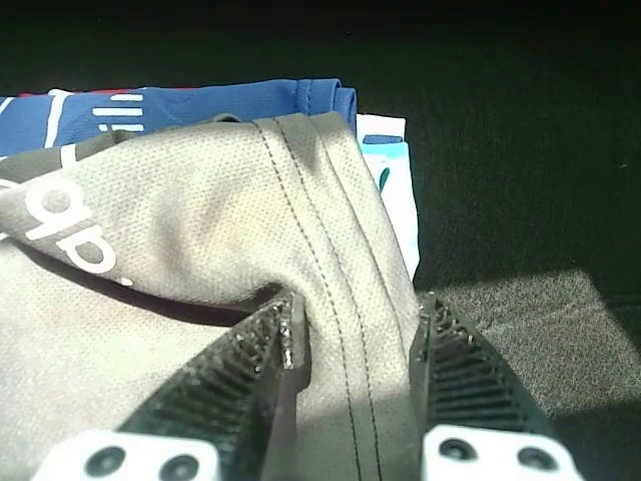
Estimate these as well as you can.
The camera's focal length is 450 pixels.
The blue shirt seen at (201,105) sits 0.196 meters from the camera.
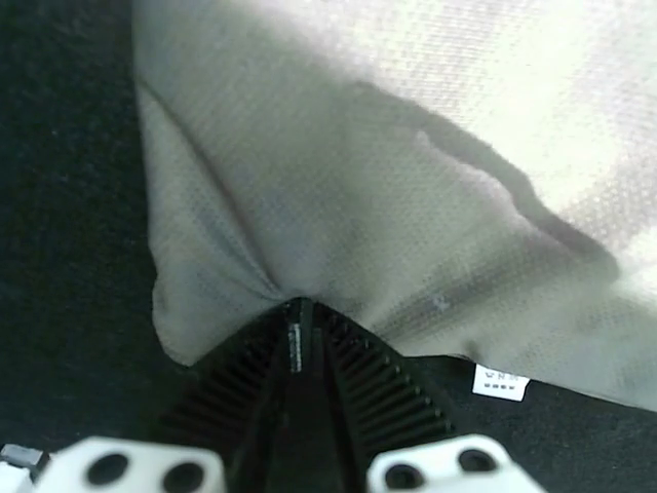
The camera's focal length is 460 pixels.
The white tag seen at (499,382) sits 0.149 meters from the camera.
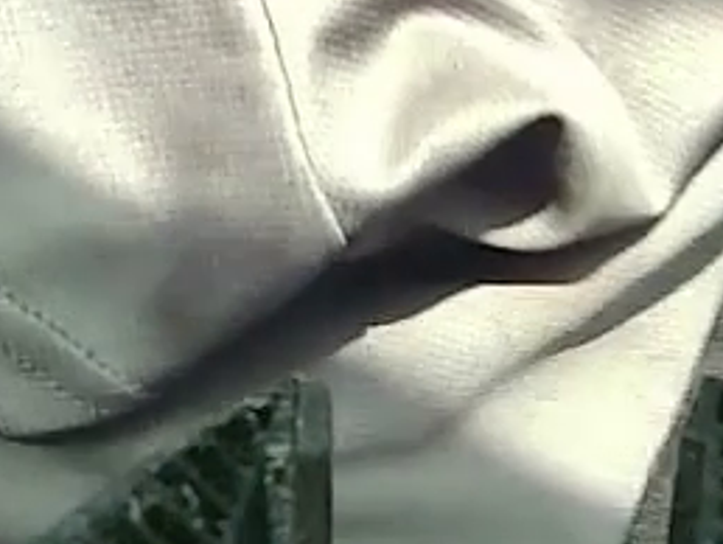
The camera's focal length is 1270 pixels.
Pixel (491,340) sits 0.210 meters from the camera.
